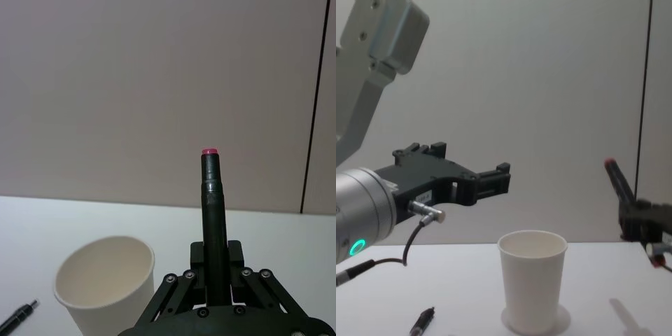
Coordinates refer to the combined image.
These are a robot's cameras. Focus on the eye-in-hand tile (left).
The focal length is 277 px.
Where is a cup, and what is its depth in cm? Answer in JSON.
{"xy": [105, 280], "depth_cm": 28.9}
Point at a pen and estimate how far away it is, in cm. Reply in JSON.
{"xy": [212, 203], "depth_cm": 17.3}
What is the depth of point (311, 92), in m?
0.400
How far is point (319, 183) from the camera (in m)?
0.466
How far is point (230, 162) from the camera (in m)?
0.472
